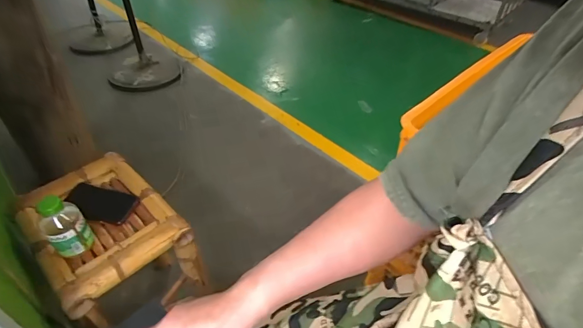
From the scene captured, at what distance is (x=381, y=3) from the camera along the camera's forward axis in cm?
260.1

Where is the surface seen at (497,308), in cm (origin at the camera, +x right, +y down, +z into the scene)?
(11.7, 8.2, 20.4)

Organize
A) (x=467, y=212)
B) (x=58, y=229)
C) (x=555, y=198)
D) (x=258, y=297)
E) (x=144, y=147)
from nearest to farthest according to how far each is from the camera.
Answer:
(x=555, y=198), (x=467, y=212), (x=258, y=297), (x=58, y=229), (x=144, y=147)

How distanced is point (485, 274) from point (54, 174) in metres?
2.120

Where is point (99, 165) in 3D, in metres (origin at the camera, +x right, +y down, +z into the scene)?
(-0.475, 0.004, 0.886)

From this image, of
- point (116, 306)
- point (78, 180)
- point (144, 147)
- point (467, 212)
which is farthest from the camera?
point (144, 147)

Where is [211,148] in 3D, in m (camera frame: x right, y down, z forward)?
(-0.492, -0.095, 2.207)

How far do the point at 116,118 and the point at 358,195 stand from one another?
5.774 ft

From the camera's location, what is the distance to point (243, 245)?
4.564 ft

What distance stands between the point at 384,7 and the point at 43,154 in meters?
2.299

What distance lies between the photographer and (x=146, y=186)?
858 millimetres

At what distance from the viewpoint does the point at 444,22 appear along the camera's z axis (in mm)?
2443

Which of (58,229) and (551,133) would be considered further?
(58,229)

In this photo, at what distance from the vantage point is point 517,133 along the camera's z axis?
0.239 m

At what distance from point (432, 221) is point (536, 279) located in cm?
18.5

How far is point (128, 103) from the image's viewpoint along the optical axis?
190.3 centimetres

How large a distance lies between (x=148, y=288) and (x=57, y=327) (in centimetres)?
47.0

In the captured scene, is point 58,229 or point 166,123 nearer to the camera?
point 58,229

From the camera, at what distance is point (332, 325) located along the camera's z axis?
522 mm

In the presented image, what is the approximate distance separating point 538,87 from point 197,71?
6.865 feet

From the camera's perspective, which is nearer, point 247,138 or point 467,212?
point 467,212

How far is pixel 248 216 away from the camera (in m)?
1.441

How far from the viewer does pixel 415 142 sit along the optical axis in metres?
0.369
